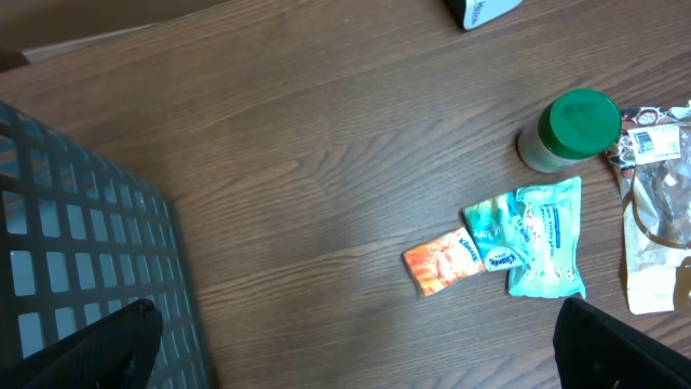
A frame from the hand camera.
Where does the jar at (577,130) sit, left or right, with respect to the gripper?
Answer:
Right, judging by the image.
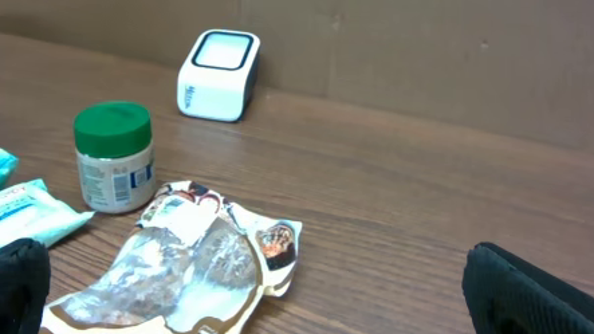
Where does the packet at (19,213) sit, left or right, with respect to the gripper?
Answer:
Left, judging by the image.
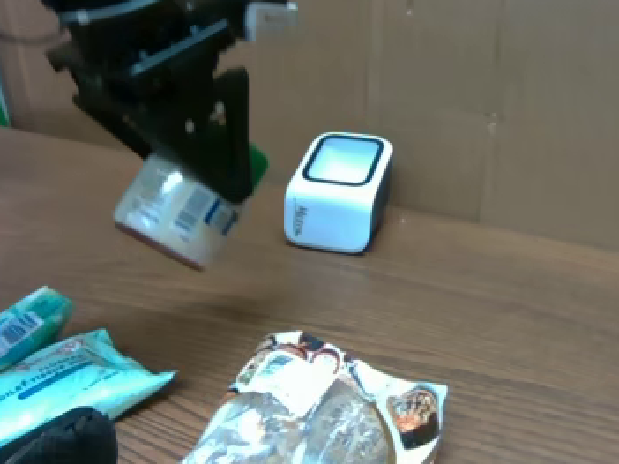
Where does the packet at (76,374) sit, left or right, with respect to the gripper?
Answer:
Left, judging by the image.
